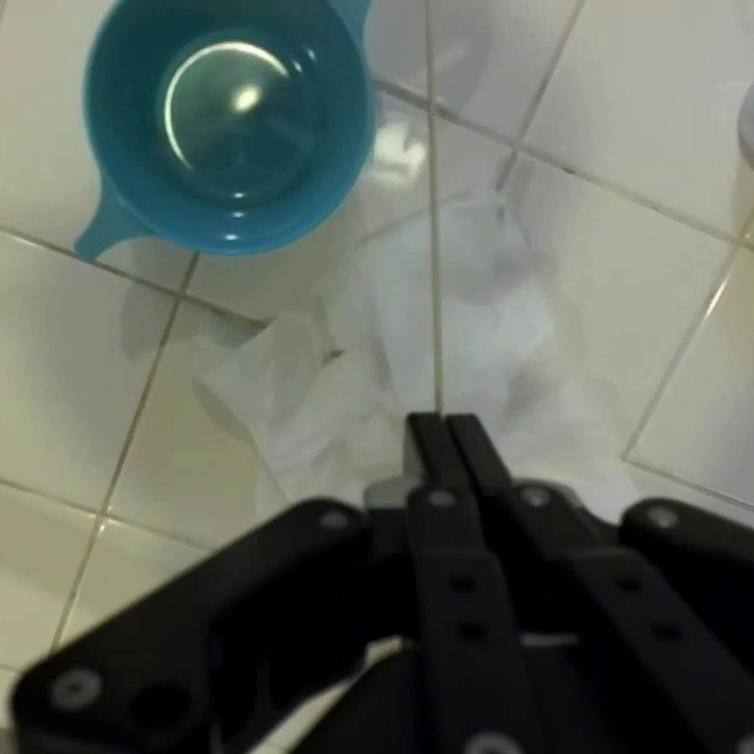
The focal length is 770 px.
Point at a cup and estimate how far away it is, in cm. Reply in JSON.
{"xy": [230, 225], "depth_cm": 29.5}
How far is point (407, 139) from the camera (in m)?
0.32
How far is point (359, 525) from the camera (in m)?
0.12
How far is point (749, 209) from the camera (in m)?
0.34
